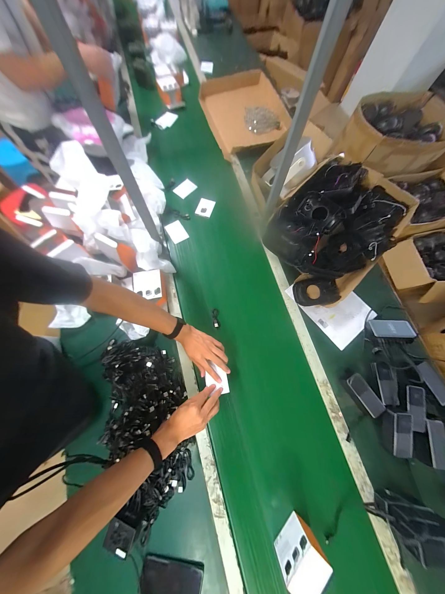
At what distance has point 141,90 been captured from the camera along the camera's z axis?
43.27 inches

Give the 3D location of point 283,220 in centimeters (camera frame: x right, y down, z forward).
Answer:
(22.6, -28.7, 71.2)

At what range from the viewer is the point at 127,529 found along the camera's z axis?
0.49 meters

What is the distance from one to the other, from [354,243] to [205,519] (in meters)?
1.02

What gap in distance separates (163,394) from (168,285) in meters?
0.37

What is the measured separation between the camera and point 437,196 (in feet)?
4.04

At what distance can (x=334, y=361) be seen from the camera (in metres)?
0.68

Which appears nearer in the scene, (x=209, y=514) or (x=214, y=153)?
(x=209, y=514)

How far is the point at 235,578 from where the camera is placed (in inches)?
20.13

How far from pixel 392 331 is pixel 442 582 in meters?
0.68

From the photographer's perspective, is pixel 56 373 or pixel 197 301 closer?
pixel 56 373

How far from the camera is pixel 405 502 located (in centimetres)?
53.8

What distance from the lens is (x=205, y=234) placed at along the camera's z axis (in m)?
0.83

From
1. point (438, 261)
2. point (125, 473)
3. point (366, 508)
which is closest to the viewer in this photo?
point (125, 473)

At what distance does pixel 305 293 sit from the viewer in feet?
2.20

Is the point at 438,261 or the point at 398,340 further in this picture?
the point at 438,261

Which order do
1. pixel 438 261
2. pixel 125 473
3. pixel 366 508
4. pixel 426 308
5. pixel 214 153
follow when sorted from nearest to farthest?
1. pixel 125 473
2. pixel 366 508
3. pixel 214 153
4. pixel 438 261
5. pixel 426 308

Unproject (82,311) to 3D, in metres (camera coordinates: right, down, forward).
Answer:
(-0.495, 0.050, 0.676)

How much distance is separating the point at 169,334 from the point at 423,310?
190.5 centimetres

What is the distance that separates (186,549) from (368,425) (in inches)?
25.80

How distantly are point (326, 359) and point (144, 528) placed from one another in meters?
0.73

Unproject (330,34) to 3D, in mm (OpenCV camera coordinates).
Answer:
(215, -523, 382)

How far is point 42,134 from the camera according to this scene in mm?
805
